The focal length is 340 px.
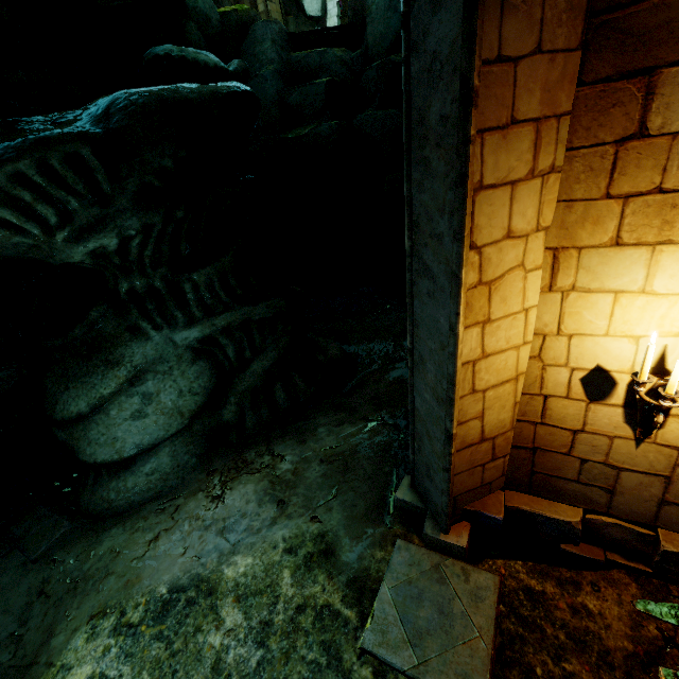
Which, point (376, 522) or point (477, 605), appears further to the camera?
point (376, 522)

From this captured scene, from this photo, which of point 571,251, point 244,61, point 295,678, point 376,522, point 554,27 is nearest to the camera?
point 554,27

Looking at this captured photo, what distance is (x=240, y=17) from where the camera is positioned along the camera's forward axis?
11.1 meters

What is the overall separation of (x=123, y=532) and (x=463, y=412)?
5009 millimetres

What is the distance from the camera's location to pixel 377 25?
9.35 m

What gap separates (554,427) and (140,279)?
5652mm

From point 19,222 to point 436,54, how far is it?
179 inches

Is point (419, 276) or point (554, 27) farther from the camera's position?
point (419, 276)

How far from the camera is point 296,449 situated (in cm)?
554

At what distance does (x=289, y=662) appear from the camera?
3230mm

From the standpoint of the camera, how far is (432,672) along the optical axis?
117 inches

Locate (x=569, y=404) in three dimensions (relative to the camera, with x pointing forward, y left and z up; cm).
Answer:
(305, -206, -59)

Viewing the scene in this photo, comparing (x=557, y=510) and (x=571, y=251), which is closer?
(x=571, y=251)

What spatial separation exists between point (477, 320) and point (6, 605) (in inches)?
265

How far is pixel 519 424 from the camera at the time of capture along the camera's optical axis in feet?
11.1

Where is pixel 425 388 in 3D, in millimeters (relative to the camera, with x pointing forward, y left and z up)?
(3375, -860, -490)

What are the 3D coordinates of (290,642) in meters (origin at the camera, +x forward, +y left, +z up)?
(3.36, 0.49, -3.00)

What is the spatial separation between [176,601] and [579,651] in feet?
13.4

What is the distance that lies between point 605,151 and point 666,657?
408 cm

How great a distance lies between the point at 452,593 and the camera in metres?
3.44

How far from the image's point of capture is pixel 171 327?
542cm

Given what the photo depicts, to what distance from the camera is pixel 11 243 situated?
3.98 meters

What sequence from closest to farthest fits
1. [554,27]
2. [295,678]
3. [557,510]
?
[554,27], [295,678], [557,510]
